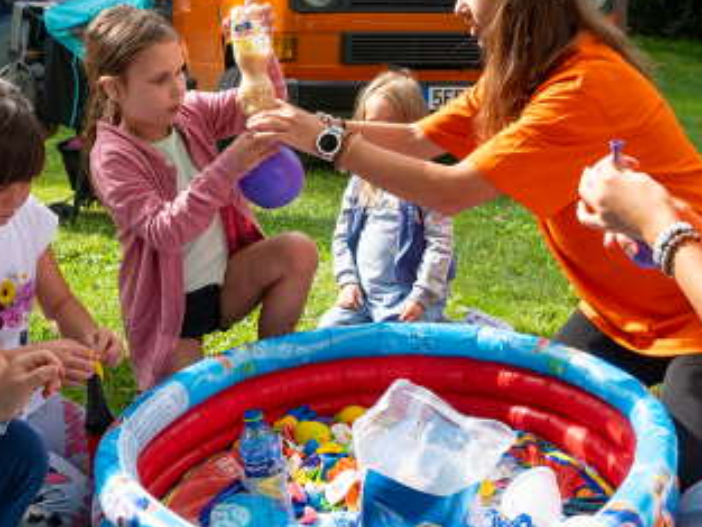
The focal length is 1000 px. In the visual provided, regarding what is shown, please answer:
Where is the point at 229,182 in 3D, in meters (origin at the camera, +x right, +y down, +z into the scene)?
(-0.35, -0.23, 2.83)

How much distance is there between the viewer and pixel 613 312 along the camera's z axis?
2.97 meters

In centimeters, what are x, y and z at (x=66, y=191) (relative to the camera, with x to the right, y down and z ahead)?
(-187, -47, 647)

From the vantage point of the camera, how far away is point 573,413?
9.86ft

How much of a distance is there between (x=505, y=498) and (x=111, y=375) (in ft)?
5.39

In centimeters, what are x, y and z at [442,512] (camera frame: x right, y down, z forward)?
(19, 51, 208)

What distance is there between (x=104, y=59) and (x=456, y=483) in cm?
173

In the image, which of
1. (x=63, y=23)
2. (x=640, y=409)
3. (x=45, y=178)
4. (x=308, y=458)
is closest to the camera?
(x=640, y=409)

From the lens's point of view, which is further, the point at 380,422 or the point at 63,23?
the point at 63,23

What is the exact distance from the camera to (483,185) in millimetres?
2820

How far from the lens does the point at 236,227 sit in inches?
133

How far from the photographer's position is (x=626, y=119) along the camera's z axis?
9.05 feet

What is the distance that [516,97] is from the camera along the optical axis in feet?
9.58

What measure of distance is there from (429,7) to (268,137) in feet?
11.7

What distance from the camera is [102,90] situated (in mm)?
3204

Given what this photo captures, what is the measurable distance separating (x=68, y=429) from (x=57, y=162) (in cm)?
503

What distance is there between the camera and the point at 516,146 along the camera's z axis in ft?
8.87

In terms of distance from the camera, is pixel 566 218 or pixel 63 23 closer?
pixel 566 218

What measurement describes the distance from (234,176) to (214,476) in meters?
0.85

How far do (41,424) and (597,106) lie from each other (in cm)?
185

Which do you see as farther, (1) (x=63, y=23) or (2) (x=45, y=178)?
(2) (x=45, y=178)

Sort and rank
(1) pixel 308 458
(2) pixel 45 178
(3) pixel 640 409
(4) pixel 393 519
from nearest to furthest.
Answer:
(4) pixel 393 519 < (3) pixel 640 409 < (1) pixel 308 458 < (2) pixel 45 178

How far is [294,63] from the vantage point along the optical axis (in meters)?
6.14
